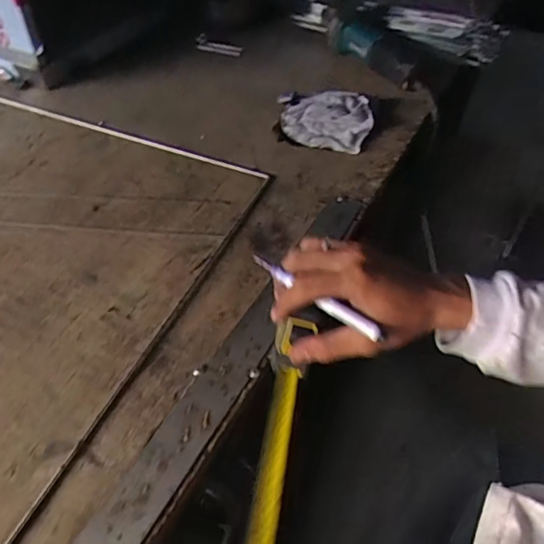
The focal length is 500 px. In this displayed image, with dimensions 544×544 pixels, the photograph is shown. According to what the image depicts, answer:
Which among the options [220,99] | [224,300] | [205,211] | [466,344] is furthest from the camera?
[220,99]

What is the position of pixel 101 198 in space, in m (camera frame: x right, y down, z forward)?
(-0.239, -0.103, 0.697)

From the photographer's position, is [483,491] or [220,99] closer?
[483,491]

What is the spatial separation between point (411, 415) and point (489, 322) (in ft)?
0.546

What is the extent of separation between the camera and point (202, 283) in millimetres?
598

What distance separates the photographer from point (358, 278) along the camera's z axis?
15.31 inches

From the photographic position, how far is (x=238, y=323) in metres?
0.565

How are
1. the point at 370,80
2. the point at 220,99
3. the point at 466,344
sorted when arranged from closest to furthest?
1. the point at 466,344
2. the point at 220,99
3. the point at 370,80

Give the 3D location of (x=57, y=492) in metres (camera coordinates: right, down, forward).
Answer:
(-0.184, 0.189, 0.426)

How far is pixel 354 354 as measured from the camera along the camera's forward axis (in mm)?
400

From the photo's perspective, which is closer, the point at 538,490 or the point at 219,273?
the point at 538,490

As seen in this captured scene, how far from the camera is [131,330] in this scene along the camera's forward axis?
21.30 inches

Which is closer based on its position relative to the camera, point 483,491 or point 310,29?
point 483,491

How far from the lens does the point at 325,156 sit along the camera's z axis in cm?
78.9

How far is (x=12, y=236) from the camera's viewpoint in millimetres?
629

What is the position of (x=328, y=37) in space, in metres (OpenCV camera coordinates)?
(0.129, -0.537, 1.134)

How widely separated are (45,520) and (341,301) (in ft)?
0.997

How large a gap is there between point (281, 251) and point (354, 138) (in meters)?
0.291

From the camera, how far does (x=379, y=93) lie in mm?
993

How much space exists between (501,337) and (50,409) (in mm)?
414

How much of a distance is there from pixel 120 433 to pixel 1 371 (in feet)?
0.474

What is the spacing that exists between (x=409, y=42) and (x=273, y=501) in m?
1.036

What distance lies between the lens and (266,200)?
698 mm
